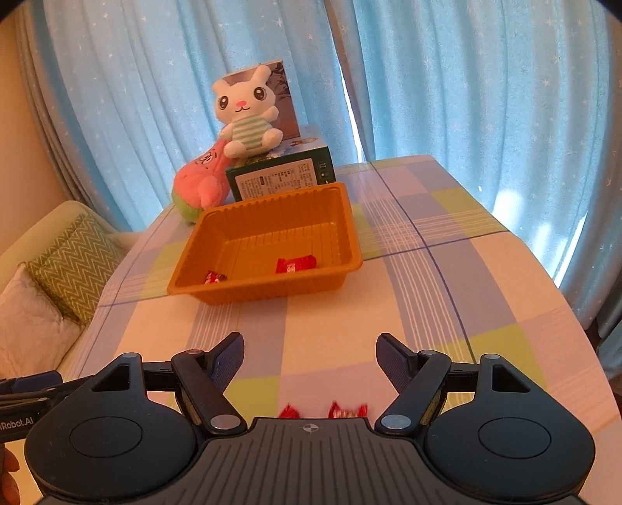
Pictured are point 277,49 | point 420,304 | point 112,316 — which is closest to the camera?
point 420,304

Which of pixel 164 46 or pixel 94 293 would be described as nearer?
pixel 164 46

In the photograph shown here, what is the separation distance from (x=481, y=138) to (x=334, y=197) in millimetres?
527

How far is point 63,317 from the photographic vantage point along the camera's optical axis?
2.886 ft

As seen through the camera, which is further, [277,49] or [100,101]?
[100,101]

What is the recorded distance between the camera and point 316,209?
502 mm

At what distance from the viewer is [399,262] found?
1.360 ft

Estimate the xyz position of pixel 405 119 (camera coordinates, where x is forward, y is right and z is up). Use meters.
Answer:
(0.716, 0.269, 0.421)

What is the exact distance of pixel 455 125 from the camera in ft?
2.196

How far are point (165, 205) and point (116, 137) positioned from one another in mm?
400

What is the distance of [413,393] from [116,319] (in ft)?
1.791

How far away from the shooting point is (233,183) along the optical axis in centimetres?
53.5

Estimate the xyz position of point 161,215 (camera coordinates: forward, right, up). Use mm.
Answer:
(761, -431, 155)

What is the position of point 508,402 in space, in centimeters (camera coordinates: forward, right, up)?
(5.5, 5.0, -3.4)

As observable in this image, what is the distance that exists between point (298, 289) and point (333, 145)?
1.690ft

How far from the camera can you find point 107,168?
3.520 feet

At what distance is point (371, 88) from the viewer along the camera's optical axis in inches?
26.42

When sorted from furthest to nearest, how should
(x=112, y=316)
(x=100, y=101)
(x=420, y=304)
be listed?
(x=100, y=101) > (x=112, y=316) > (x=420, y=304)

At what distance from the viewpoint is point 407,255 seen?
42.4cm

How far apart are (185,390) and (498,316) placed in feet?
1.160

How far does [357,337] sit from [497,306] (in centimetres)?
18.5

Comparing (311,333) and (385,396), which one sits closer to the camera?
(385,396)

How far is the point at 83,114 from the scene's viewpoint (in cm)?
87.2
